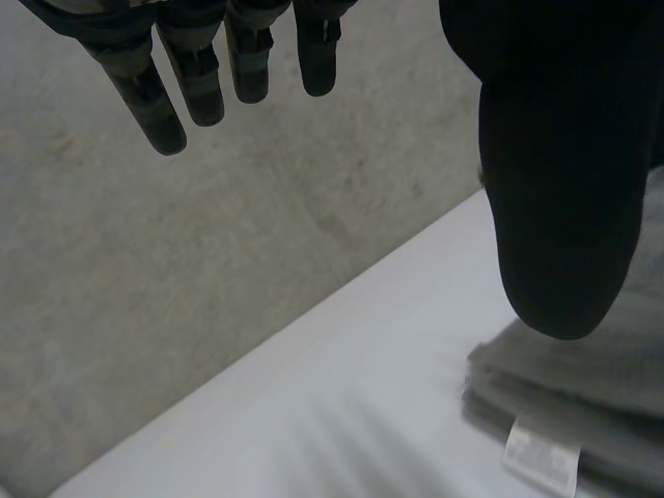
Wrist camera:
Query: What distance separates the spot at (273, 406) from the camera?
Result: The depth is 47.0cm.
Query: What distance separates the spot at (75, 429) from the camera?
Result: The depth is 58.5cm.
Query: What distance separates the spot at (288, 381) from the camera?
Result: The depth is 50.4cm.
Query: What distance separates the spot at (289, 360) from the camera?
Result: The depth is 55.5cm.
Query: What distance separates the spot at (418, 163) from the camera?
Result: The depth is 75.9cm.
